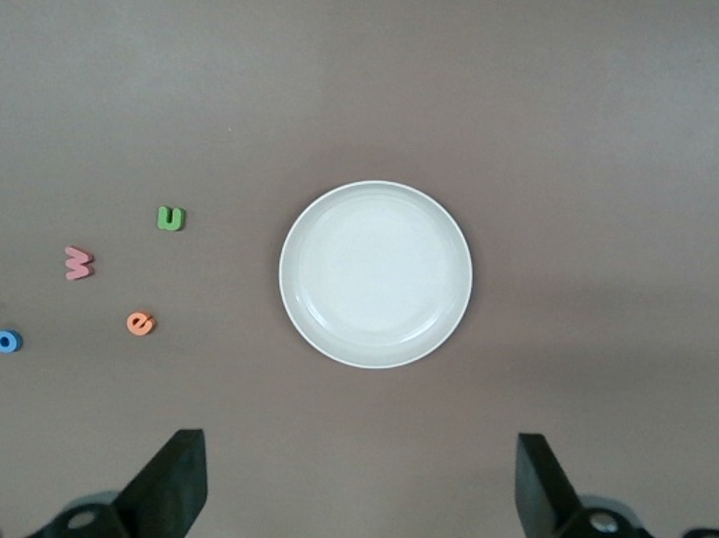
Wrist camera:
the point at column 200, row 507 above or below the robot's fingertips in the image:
below
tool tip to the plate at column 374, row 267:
403 millimeters
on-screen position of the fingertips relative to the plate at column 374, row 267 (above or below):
below
